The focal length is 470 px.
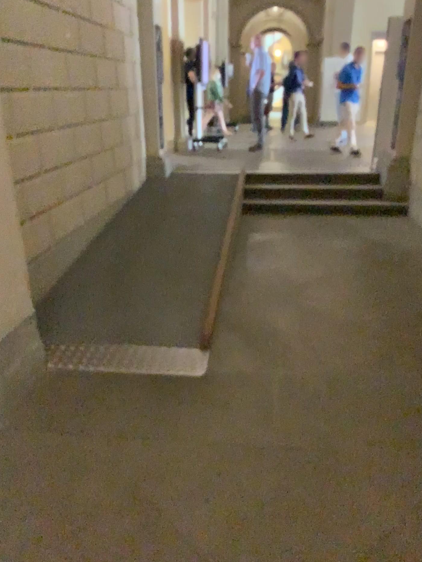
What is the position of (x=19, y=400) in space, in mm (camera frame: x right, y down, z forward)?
(-964, 604, 2398)

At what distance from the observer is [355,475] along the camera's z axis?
6.40 ft

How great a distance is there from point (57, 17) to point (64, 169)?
111cm

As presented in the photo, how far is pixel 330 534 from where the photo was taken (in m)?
1.69

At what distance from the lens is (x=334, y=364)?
2728mm

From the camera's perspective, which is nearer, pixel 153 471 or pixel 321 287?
pixel 153 471

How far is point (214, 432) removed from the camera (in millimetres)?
2188

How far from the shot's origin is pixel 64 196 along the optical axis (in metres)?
3.80

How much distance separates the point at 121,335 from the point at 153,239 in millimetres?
1543

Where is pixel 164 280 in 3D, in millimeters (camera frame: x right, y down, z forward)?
(-355, -2, 3628)

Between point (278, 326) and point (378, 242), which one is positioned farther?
point (378, 242)

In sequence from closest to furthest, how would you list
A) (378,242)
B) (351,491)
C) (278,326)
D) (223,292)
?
(351,491), (278,326), (223,292), (378,242)

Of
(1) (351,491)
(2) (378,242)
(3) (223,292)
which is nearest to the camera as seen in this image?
(1) (351,491)

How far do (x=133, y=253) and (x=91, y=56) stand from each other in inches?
73.4

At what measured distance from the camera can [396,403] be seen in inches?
94.3

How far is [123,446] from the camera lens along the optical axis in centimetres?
211

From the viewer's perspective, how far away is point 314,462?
2.02 meters

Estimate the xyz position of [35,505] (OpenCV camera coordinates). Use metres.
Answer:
(-0.67, 0.85, 1.82)

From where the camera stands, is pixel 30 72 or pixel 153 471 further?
pixel 30 72

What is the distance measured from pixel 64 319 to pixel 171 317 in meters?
0.71

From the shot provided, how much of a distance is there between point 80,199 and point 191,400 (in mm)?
2399

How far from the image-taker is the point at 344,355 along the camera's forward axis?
2819 millimetres

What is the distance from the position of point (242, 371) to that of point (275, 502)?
2.99 ft
